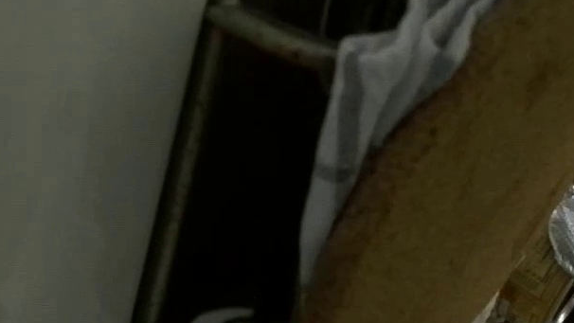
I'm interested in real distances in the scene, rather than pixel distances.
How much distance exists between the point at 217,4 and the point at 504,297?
315mm

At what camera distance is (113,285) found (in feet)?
0.59

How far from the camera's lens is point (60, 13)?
0.13 metres

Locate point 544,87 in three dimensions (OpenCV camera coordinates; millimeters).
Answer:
(74, -21, 196)

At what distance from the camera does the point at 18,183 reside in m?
0.14

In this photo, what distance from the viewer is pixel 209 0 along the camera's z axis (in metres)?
0.16

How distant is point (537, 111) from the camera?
20.4 centimetres

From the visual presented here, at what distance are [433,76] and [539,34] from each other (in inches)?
1.55

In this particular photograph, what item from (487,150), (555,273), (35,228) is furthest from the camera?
(555,273)

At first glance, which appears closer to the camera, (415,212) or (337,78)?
(337,78)

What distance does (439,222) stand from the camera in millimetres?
190

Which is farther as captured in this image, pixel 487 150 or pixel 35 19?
pixel 487 150

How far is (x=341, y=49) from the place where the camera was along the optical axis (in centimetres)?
14.3

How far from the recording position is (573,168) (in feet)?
0.94

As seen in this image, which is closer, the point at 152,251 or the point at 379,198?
the point at 379,198

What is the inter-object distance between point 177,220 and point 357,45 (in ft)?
0.24

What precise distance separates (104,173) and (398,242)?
72mm

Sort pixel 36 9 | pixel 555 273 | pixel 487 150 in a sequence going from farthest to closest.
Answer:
1. pixel 555 273
2. pixel 487 150
3. pixel 36 9

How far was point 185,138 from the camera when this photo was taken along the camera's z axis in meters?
0.17

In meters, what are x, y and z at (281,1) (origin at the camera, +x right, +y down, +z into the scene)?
(-0.001, -0.040, 0.176)

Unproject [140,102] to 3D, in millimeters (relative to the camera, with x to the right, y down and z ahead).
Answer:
(-32, -13, 157)

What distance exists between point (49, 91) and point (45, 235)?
35 millimetres

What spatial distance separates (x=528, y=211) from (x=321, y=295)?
0.429ft
